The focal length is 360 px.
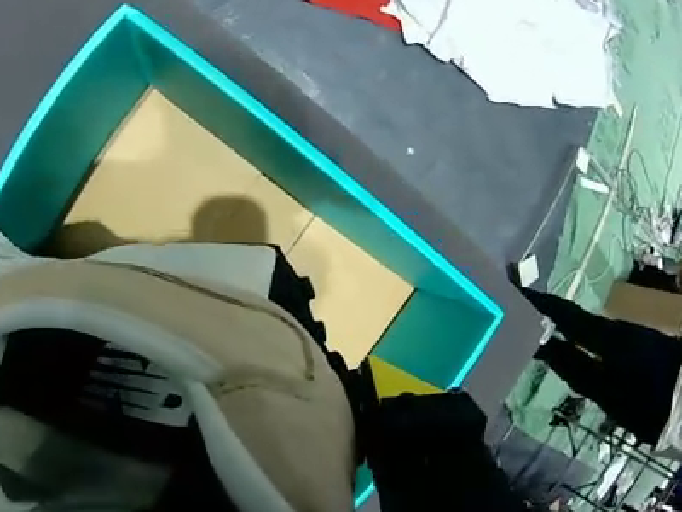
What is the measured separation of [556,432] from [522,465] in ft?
1.017

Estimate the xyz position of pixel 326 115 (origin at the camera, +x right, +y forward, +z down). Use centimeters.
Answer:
(-1.5, 35.4, -14.5)

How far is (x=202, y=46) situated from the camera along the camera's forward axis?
300 millimetres

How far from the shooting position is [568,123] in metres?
1.489

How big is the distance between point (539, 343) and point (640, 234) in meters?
2.222

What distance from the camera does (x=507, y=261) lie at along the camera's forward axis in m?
1.453

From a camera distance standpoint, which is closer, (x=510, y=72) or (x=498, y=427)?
(x=510, y=72)

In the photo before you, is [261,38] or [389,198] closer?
[389,198]

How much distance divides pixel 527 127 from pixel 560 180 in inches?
12.95

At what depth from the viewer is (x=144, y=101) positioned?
285 mm

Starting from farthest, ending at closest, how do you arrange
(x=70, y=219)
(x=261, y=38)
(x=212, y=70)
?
(x=261, y=38)
(x=70, y=219)
(x=212, y=70)

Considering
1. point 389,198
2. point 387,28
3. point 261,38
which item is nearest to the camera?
point 389,198

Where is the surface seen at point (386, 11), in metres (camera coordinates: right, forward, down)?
(0.173, 1.123, -0.910)

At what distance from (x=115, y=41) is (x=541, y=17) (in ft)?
5.908

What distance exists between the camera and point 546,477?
194.6 cm

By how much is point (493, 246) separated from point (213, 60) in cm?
135.6

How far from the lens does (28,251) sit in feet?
0.791

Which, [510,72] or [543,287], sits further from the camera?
[543,287]

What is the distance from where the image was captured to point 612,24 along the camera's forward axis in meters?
1.325

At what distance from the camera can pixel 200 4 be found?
927mm

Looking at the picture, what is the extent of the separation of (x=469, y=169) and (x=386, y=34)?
60.7 centimetres

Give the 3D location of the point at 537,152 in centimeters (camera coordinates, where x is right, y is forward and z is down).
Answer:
(90.4, 143.3, -45.7)

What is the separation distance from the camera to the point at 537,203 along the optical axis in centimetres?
146.9
